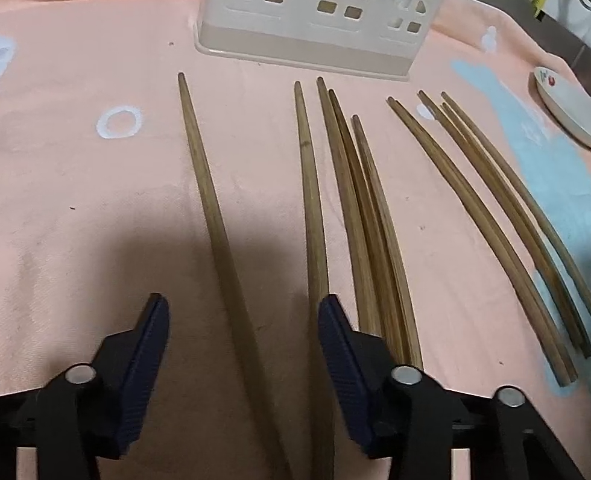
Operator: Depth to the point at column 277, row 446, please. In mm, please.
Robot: 117 millimeters
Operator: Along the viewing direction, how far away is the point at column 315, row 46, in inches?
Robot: 10.0 inches
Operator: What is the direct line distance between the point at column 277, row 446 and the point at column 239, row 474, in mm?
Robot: 17 millimeters
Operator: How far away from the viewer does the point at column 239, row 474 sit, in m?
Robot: 0.108 meters
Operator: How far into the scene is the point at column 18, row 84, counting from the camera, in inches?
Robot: 6.9 inches
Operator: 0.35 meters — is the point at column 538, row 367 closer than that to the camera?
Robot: yes
